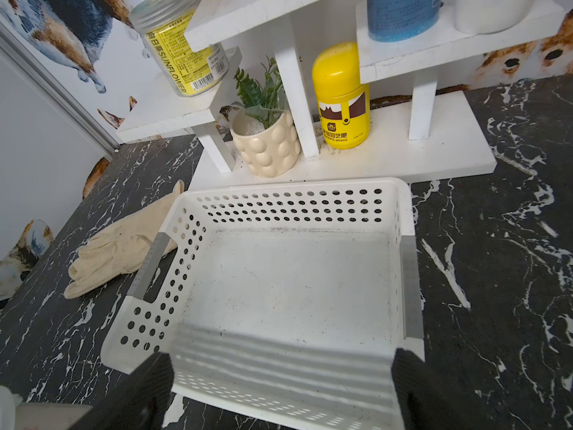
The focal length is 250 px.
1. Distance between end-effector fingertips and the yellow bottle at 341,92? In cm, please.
31.3 cm.
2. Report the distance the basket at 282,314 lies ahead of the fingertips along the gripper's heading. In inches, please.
6.2 in.
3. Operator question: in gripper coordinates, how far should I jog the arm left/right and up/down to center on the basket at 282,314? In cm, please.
0.2 cm left and 13.6 cm down.
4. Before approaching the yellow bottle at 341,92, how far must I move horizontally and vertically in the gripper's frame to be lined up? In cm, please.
7.2 cm right and 8.6 cm up.
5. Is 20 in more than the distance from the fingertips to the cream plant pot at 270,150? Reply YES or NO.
YES.
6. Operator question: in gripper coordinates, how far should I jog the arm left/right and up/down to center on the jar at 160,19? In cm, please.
13.3 cm left and 15.2 cm up.
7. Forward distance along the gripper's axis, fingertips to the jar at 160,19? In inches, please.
10.3 in.
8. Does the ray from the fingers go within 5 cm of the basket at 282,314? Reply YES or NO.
NO.
